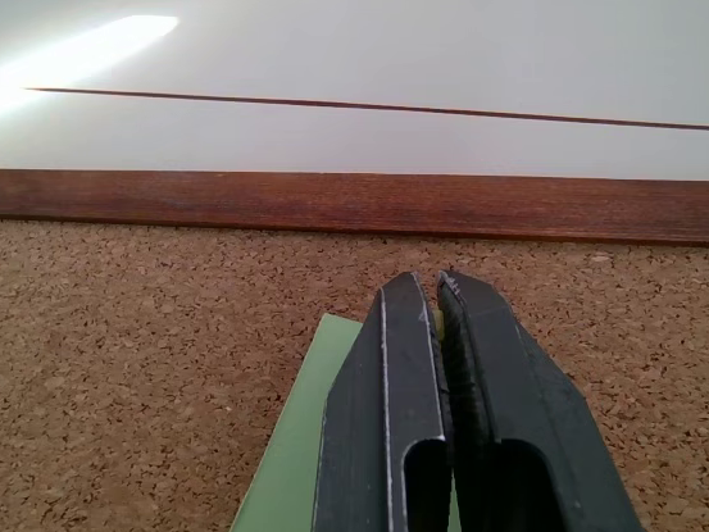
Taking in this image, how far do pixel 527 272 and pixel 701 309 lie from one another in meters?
0.04

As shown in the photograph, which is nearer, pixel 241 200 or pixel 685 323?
pixel 685 323

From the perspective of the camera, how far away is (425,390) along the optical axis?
0.07m

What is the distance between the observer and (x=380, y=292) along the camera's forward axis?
0.09 metres

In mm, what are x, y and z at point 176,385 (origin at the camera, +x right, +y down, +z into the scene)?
(-41, 27, 115)

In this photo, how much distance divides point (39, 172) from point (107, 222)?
3.4 centimetres

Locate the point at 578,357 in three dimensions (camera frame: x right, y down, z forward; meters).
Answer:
(0.048, 0.019, 0.108)

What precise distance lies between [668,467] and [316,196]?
9.9cm

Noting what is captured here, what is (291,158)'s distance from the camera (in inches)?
6.58

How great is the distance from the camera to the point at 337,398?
0.07 meters

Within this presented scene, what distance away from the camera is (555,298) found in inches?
4.55

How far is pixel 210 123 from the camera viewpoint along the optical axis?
18.1 cm

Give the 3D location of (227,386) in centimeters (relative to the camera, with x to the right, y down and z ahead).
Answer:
(-2.8, 2.7, 11.3)

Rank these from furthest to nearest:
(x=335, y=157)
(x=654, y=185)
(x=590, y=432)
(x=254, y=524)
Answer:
(x=335, y=157)
(x=654, y=185)
(x=254, y=524)
(x=590, y=432)

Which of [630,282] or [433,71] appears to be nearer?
[630,282]

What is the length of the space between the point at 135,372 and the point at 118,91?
0.434 feet

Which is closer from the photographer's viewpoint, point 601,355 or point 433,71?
point 601,355

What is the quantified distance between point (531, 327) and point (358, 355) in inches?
2.15

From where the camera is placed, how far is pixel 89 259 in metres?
0.14

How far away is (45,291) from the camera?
0.13m

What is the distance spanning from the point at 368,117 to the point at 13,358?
0.13 metres

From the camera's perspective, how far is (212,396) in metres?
0.11

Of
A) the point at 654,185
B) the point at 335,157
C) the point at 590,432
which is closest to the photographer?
the point at 590,432
